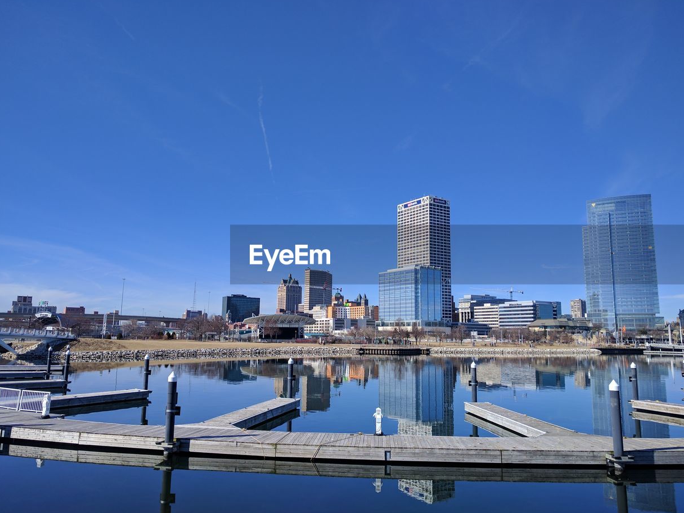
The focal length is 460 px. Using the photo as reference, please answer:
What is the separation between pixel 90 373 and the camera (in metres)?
49.8

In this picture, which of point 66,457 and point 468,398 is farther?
point 468,398

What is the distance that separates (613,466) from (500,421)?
849 centimetres

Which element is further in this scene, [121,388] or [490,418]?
[121,388]

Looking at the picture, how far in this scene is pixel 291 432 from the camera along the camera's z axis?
18.1 m

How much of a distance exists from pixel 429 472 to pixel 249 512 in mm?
6212

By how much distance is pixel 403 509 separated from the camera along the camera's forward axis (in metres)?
13.1

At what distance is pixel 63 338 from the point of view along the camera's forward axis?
7765 cm

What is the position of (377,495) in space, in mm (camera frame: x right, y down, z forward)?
(1076, 7242, 14042)

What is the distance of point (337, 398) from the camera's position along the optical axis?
36.0 meters

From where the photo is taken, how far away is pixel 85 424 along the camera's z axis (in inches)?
763

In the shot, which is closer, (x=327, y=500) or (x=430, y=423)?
(x=327, y=500)

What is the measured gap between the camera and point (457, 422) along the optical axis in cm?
2671

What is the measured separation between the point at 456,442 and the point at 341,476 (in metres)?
4.40

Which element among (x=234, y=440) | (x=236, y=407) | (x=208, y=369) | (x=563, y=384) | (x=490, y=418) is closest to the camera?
(x=234, y=440)

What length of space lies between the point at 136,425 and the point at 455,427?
15912mm

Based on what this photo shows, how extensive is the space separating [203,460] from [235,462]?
3.85 ft

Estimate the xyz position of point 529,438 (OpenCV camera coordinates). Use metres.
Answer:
(7.05, 6.87, 17.56)

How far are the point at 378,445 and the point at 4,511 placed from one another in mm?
11115

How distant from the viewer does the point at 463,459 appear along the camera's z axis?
15801 mm

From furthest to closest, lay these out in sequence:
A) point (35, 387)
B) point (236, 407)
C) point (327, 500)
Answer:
point (35, 387) > point (236, 407) > point (327, 500)

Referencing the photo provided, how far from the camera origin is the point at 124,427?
18.9 m

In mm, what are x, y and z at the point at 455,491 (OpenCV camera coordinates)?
(3501, 7232, 14313)
